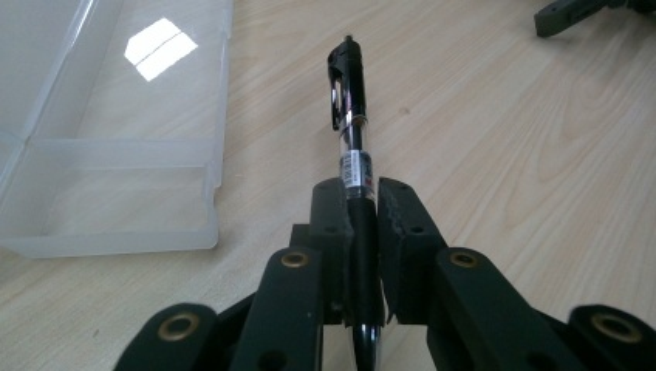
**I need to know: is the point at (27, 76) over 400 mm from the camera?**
no

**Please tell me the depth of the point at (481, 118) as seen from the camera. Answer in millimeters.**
200 mm

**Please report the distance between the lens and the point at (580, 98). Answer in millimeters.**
223 mm

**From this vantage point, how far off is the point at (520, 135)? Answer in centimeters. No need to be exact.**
20 cm

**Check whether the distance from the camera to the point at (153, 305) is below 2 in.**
no

